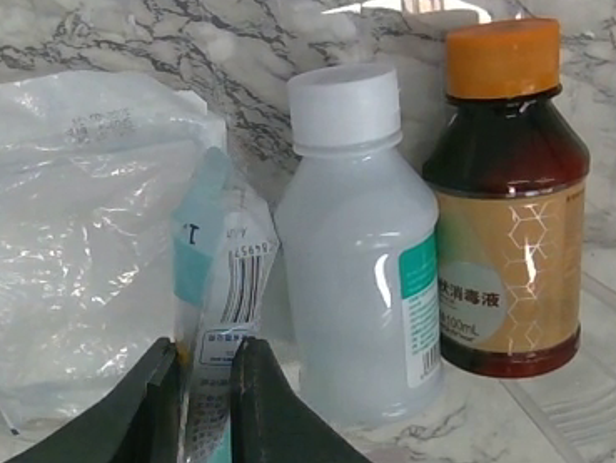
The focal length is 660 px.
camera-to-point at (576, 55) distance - 21.7 cm.
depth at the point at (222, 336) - 12.8 cm.
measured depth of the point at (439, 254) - 19.6 cm.
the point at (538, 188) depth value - 17.8 cm.
